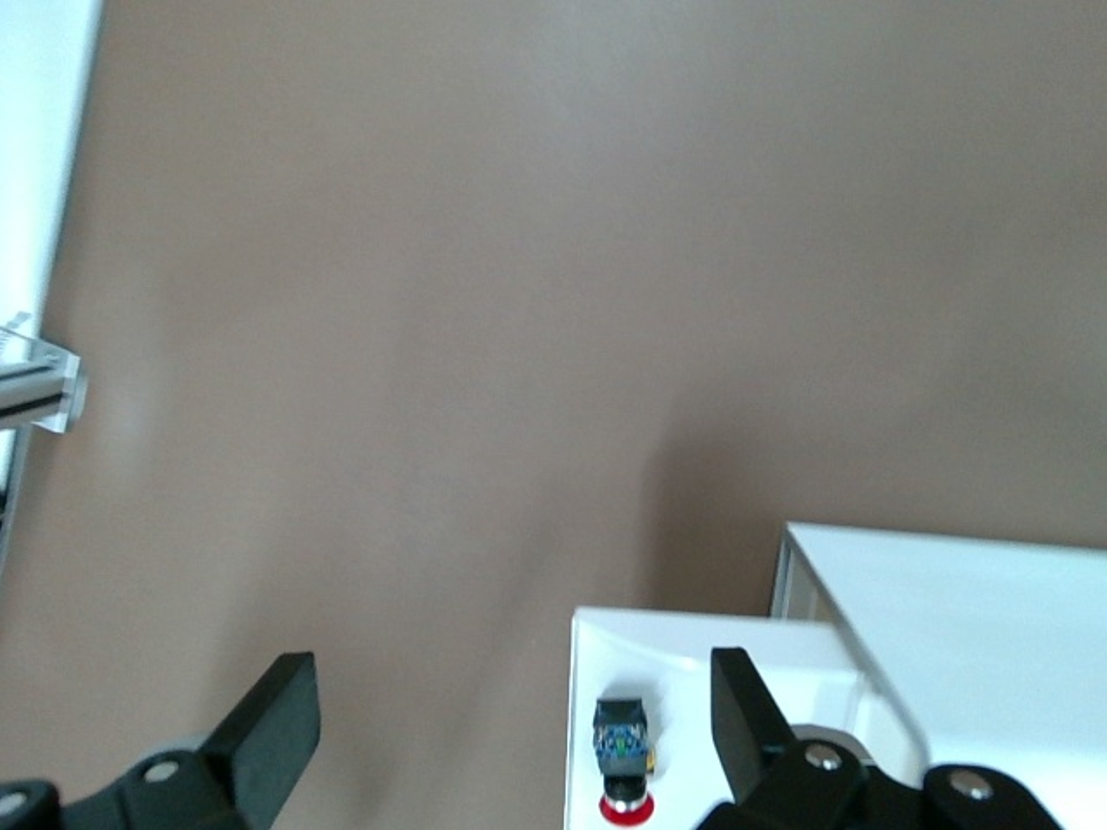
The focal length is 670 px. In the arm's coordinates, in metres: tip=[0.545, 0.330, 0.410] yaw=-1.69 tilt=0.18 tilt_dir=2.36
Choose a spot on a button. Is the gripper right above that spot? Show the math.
Button: pixel (620, 754)
Going straight down, the gripper lands at: (592, 364)
Gap right in the picture ≈ 0.028 m
Gap up in the picture ≈ -0.233 m
Picture right, in the arm's axes = (cos(yaw), sin(yaw)) = (cos(-1.69), sin(-1.69)) = (-0.119, -0.993)
Picture up, in the arm's axes = (-sin(yaw), cos(yaw)) = (0.993, -0.119)
Move = gap right × picture right + gap up × picture up = 0.028 × (-0.119, -0.993) + (-0.233) × (0.993, -0.119) = (-0.235, 0.000) m
Goal = tip + move = (0.545, 0.330) + (-0.235, 0.000) = (0.310, 0.330) m
Distance to move = √((-0.235)² + 0.000²) = 0.235 m
Lined up (within 0.02 m)? 0.235 ≥ 0.02, so no
